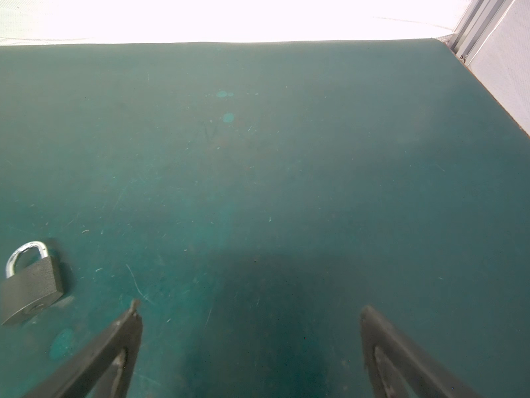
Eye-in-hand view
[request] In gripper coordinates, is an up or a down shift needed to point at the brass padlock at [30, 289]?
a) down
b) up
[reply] a
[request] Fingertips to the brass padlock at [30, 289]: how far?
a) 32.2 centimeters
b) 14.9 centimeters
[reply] b
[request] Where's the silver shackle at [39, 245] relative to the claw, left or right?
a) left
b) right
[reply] a
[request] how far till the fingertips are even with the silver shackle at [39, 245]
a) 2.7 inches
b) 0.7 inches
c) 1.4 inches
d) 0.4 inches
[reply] a
